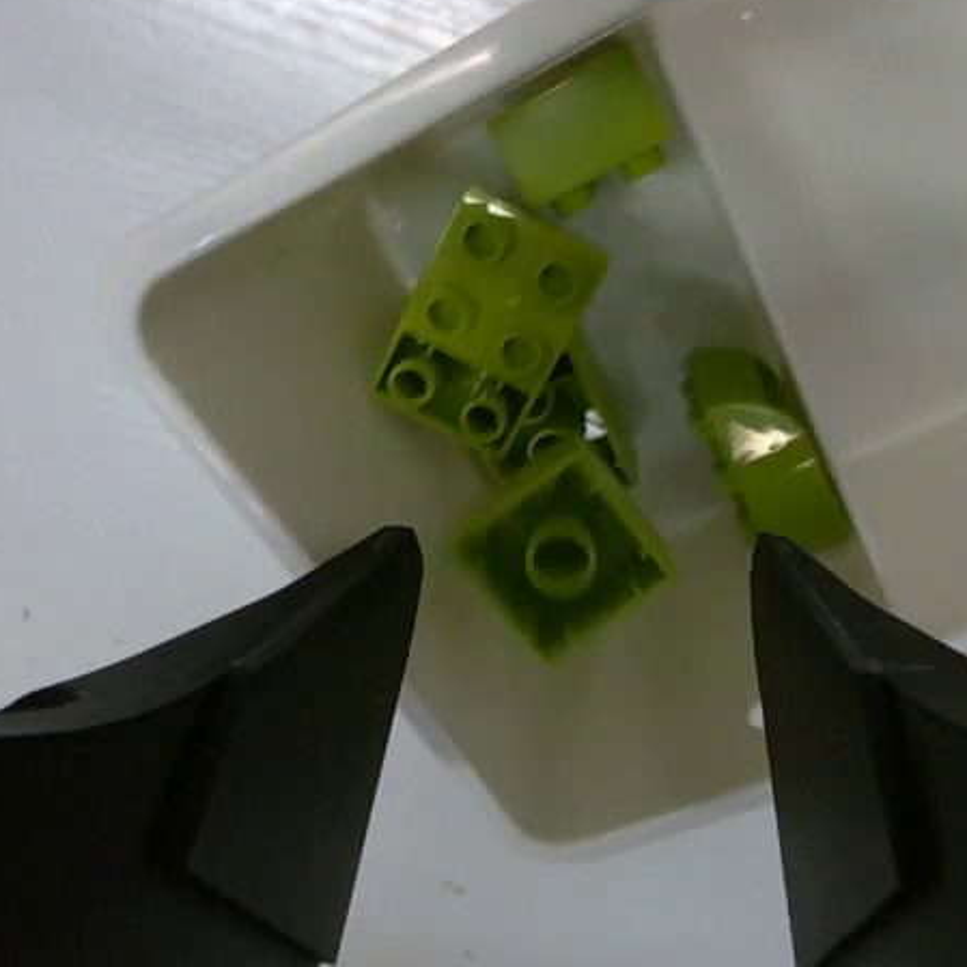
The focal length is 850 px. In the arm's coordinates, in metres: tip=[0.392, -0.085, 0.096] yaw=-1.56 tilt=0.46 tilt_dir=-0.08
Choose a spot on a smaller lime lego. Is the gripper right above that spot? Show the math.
Smaller lime lego: pixel (561, 548)
Spot straight below the gripper: (572, 512)
Gap right in the image ≈ -0.003 m
Gap up in the image ≈ -0.009 m
Image right, in the arm's axes = (cos(yaw), sin(yaw)) = (cos(-1.56), sin(-1.56)) = (0.011, -1.000)
Image up, in the arm's axes = (-sin(yaw), cos(yaw)) = (1.000, 0.011)
Move = gap right · image right + gap up · image up = -0.003 · (0.011, -1.000) + (-0.009) · (1.000, 0.011) = (-0.009, 0.003) m
New position = tip + move = (0.392, -0.085) + (-0.009, 0.003) = (0.383, -0.082) m
Distance to move = √((-0.009)² + 0.003²) = 0.009 m
Lined up (within 0.02 m)? 0.009 < 0.02, so yes
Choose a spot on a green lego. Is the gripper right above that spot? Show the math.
Green lego: pixel (586, 121)
Spot straight below the gripper: (572, 512)
Gap right in the image ≈ 0.003 m
Gap up in the image ≈ 0.069 m
Image right, in the arm's axes = (cos(yaw), sin(yaw)) = (cos(-1.56), sin(-1.56)) = (0.011, -1.000)
Image up, in the arm's axes = (-sin(yaw), cos(yaw)) = (1.000, 0.011)
Move = gap right · image right + gap up · image up = 0.003 · (0.011, -1.000) + 0.069 · (1.000, 0.011) = (0.069, -0.002) m
New position = tip + move = (0.392, -0.085) + (0.069, -0.002) = (0.461, -0.087) m
Distance to move = √(0.069² + (-0.002)²) = 0.069 m
Lined up (within 0.02 m)? 0.069 ≥ 0.02, so no
